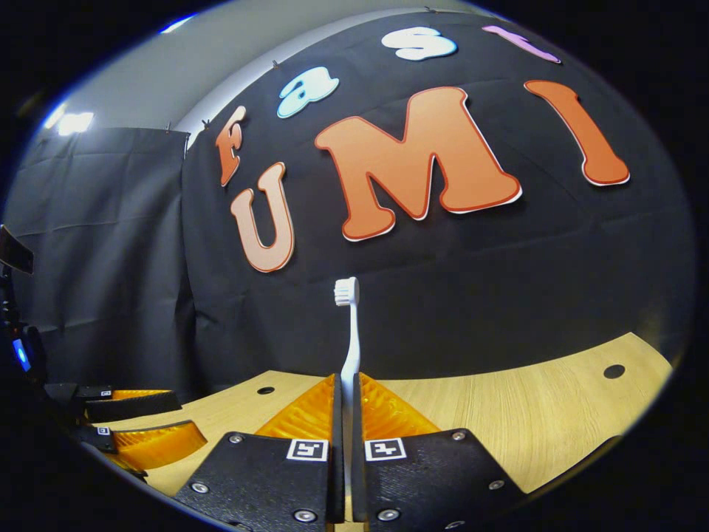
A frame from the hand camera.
Input: Judging from the image, how far is the point at (x=387, y=262) from the point at (x=433, y=264)? Answer in cm.
Output: Roughly 9.3 cm.
Input: Is the point at (x=433, y=264) further away from the camera than the point at (x=292, y=246)? True or false?
Output: False.
Input: How far off is the point at (x=270, y=163) from whoever took this picture? Answer in cm.
Output: Roughly 59.7 cm.
